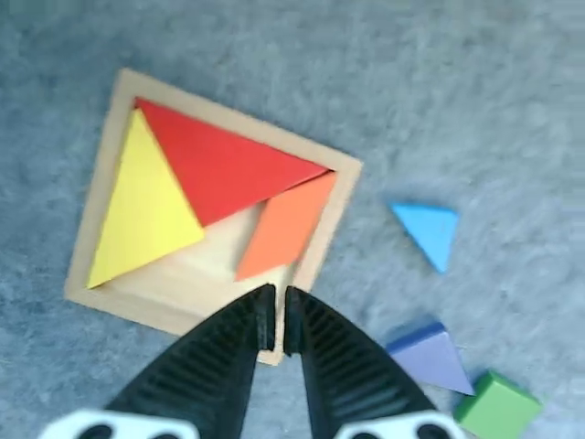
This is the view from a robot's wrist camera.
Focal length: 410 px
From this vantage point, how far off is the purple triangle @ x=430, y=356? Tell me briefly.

Roughly 227 mm from the viewpoint.

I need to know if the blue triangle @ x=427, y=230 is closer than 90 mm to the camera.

nope

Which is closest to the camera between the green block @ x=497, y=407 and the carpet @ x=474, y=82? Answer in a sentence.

It looks like the carpet is nearer.

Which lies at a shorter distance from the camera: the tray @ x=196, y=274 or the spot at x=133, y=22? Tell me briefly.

Looks like the spot at x=133, y=22.

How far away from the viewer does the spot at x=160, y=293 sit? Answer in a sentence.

That's 227 mm.

